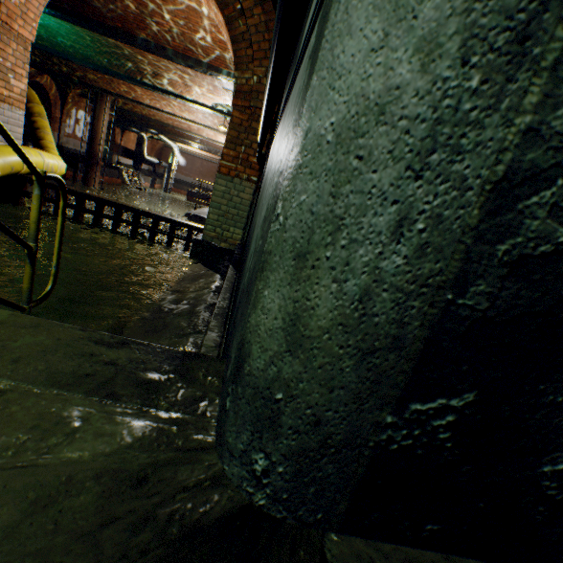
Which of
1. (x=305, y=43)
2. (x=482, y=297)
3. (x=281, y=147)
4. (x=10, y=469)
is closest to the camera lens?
(x=482, y=297)

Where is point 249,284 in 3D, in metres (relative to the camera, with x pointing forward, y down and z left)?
(0.75, 0.01, 0.08)

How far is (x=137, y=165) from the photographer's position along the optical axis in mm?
37037

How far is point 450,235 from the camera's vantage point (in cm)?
38

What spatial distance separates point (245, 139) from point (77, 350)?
14.9 feet

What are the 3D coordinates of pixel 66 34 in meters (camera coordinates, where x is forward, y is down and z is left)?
(11.30, -8.87, 7.73)

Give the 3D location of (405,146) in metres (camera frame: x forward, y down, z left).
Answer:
(0.36, -0.16, -0.15)

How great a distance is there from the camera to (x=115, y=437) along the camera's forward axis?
0.55 meters

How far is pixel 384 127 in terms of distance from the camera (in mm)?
369

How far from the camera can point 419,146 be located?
0.36 meters

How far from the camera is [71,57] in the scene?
1271cm

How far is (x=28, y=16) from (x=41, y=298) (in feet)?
15.9

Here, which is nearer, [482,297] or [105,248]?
[482,297]

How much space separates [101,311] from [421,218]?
293 cm

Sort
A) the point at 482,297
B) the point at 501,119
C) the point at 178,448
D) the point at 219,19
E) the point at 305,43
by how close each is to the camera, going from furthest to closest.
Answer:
the point at 219,19, the point at 305,43, the point at 178,448, the point at 482,297, the point at 501,119

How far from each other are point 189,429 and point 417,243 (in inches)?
21.7

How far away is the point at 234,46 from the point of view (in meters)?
4.46

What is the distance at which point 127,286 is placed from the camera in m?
3.43

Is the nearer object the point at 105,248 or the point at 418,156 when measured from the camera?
the point at 418,156

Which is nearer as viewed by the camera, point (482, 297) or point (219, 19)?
point (482, 297)

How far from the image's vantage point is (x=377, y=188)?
38 centimetres

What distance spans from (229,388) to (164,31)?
1040 cm

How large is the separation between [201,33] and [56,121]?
65.4 ft
